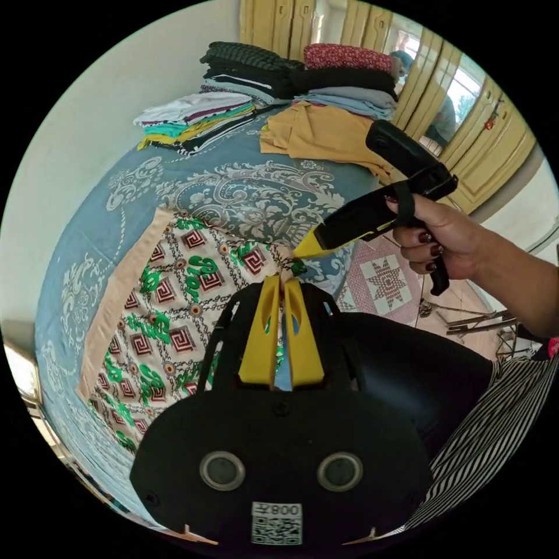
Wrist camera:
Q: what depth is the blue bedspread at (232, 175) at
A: 41.3 cm
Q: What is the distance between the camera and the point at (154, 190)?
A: 38.3 cm
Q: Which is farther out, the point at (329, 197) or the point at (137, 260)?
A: the point at (329, 197)
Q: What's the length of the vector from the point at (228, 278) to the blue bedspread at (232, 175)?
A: 33.6 cm
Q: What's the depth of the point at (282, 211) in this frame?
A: 38.4 cm
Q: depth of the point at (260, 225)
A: 36.8 cm
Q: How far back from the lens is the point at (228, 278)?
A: 30.2 cm
